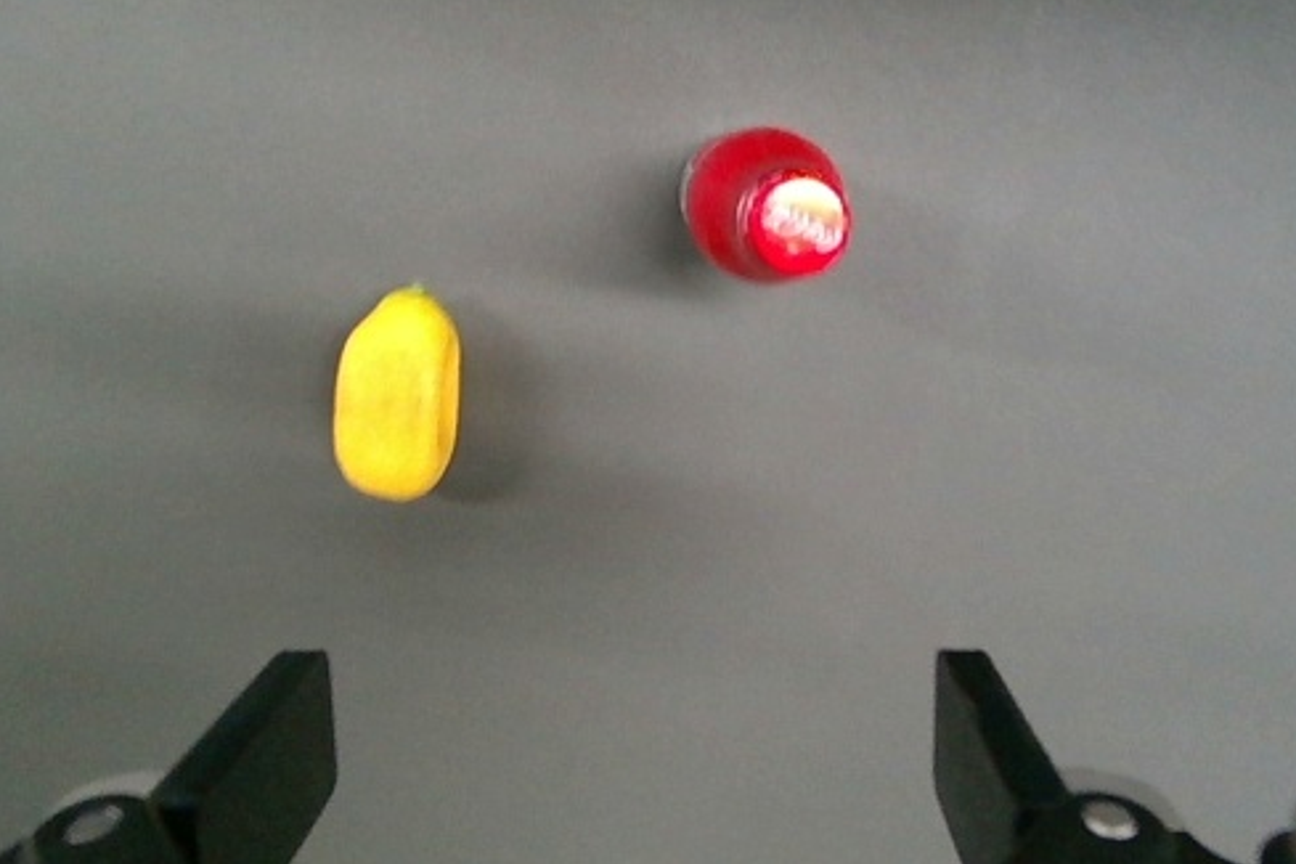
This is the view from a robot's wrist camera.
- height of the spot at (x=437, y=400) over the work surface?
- Roughly 4 cm.
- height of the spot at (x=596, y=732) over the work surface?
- Roughly 0 cm.
